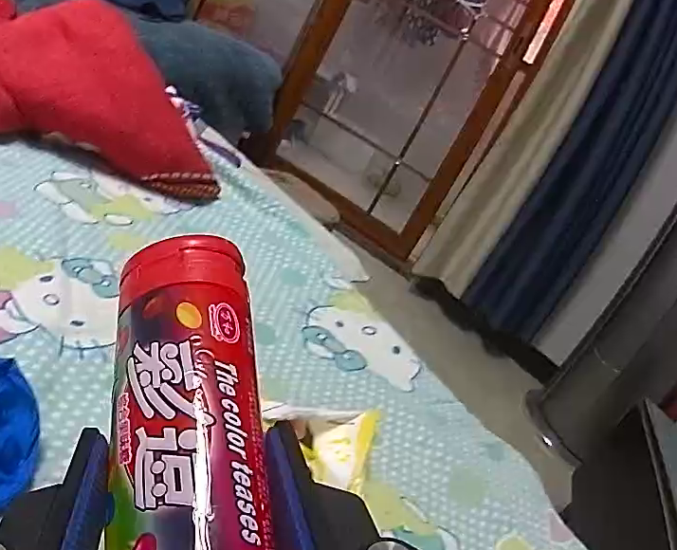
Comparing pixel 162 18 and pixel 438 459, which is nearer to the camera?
pixel 438 459

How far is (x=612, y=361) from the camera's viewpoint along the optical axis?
5.610ft

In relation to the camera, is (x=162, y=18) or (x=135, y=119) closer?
(x=135, y=119)

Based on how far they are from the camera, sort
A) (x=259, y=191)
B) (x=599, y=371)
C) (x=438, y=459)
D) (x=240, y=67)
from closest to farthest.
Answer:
1. (x=438, y=459)
2. (x=259, y=191)
3. (x=599, y=371)
4. (x=240, y=67)

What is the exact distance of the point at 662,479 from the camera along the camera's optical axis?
0.95m

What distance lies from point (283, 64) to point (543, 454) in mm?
1836

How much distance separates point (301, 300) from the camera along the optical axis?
396mm

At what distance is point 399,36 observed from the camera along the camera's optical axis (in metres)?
2.30

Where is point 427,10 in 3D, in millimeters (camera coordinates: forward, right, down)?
(2248, 420, -1079)

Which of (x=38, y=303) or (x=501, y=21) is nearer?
(x=38, y=303)

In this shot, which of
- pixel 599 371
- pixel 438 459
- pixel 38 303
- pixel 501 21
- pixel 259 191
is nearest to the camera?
pixel 38 303

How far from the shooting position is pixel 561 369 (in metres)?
1.90

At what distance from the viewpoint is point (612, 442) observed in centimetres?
126.6

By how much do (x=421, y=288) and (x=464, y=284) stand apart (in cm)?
22.4

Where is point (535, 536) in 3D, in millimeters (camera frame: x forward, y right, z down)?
(312, 126, 149)

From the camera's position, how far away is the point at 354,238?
235.7 cm

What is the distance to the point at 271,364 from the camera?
1.030 feet

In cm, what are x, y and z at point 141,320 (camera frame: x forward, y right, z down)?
(12.1, -4.2, 1.0)

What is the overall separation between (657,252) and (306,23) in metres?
1.63

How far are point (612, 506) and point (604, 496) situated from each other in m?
0.07

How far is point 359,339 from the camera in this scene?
0.39 m

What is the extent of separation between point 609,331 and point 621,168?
0.56m

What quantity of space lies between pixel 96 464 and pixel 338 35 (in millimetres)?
2500
